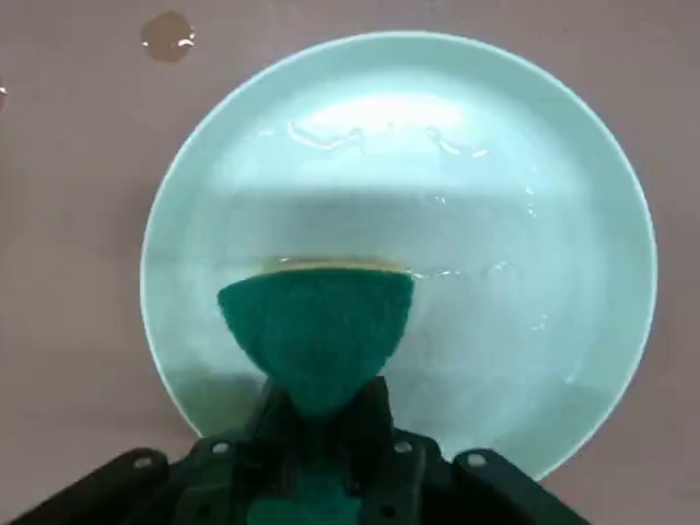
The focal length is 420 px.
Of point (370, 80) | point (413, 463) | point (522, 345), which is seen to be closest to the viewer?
point (413, 463)

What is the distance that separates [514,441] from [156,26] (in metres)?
0.209

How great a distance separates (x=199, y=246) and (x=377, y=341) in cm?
7.8

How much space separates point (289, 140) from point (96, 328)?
4.47 inches

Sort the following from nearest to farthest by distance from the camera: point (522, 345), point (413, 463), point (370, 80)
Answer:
1. point (413, 463)
2. point (370, 80)
3. point (522, 345)

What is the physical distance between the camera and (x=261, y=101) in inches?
5.58

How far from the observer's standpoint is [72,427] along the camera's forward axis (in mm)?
188

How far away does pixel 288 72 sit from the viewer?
0.136 metres

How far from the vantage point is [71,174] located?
6.37 inches

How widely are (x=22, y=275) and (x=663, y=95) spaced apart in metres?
0.257

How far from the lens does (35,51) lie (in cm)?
15.2

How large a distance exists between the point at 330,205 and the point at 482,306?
72mm

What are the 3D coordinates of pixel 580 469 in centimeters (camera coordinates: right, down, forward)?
(10.2, 9.1, 18.9)

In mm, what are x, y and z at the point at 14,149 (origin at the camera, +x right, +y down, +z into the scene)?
(-129, -45, 160)

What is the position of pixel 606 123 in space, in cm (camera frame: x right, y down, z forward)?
(9.3, -5.3, 15.4)

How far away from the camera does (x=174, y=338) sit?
6.37 inches

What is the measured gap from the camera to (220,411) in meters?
0.169

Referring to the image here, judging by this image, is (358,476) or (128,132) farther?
(128,132)

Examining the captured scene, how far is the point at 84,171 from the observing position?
16.1cm

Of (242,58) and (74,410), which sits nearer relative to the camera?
(242,58)

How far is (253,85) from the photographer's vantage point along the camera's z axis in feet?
0.443

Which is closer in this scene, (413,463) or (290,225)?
(413,463)

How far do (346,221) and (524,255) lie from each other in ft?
0.228
